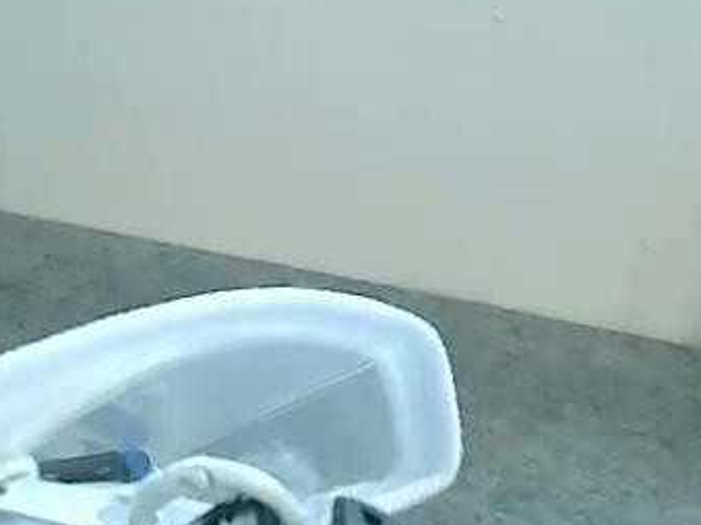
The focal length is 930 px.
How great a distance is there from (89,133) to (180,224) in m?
0.073

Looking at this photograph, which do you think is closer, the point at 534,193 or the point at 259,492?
the point at 259,492

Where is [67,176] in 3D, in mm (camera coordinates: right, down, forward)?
(-165, -49, 557)

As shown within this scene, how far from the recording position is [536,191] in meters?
0.568

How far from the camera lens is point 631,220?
0.580 meters

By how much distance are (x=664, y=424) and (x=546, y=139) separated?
180 millimetres

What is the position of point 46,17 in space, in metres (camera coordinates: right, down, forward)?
(-0.161, -0.130, 0.516)

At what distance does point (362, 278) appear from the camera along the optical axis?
0.593 metres

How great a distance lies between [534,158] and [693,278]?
142 mm

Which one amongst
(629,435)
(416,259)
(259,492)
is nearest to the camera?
(259,492)

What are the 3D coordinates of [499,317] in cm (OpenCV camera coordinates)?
(9.7, 3.5, 60.0)

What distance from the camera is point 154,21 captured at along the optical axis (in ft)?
1.696

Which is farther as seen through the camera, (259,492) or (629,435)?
(629,435)

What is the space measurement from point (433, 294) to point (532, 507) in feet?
0.640

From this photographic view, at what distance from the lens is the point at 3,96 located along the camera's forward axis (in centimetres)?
53.5

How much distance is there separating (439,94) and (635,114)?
116mm

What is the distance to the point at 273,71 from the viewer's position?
0.530 m

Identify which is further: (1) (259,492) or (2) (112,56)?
(2) (112,56)

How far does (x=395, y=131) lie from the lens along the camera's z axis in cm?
54.8

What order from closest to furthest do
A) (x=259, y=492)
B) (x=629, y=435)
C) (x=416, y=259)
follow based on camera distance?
1. (x=259, y=492)
2. (x=629, y=435)
3. (x=416, y=259)

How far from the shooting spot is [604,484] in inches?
18.34

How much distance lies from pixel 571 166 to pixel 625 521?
0.219 metres

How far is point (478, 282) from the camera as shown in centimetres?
59.7
